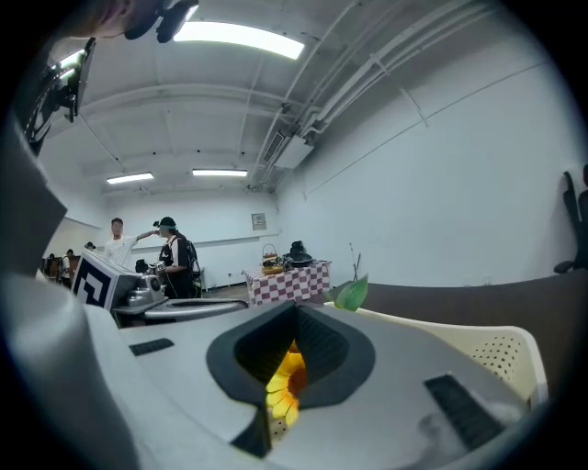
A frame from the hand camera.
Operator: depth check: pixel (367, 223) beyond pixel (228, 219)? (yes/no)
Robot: no
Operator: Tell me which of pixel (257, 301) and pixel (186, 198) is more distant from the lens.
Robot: pixel (186, 198)
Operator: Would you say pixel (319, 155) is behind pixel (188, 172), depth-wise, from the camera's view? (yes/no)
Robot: no
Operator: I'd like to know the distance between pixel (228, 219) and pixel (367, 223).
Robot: ~3.79 m
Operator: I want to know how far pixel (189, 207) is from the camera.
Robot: ~3.57 m
